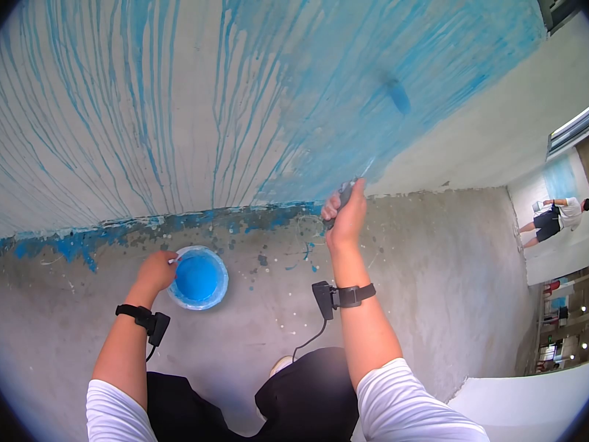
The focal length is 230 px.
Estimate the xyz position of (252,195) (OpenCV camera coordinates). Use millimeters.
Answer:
(-135, -81, 724)

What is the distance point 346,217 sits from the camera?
1.218 feet

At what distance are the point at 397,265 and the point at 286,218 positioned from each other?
24.30 inches

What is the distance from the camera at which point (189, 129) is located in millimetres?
343

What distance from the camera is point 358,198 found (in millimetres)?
380

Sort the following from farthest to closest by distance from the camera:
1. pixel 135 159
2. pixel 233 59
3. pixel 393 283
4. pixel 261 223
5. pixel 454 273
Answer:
pixel 454 273, pixel 393 283, pixel 261 223, pixel 135 159, pixel 233 59

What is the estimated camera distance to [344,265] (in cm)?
37.8

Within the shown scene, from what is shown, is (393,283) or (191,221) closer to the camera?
(191,221)

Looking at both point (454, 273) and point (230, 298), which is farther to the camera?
point (454, 273)

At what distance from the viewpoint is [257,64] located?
0.839 ft

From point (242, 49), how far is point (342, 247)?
33.8cm

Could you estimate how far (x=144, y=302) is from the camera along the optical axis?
1.038 ft

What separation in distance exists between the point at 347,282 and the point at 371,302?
57 millimetres

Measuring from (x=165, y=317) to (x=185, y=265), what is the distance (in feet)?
0.967

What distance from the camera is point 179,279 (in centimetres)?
60.6

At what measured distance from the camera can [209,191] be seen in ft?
2.001

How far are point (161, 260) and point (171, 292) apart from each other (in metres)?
0.173

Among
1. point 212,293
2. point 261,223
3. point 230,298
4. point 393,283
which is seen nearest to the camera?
point 212,293

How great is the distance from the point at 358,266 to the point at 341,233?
0.065 meters

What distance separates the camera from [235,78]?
10.62 inches

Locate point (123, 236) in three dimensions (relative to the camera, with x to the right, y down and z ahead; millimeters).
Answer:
(-570, 60, 601)

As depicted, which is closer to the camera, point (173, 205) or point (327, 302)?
point (327, 302)

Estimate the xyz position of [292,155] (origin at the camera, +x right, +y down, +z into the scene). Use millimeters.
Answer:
(-4, -159, 542)
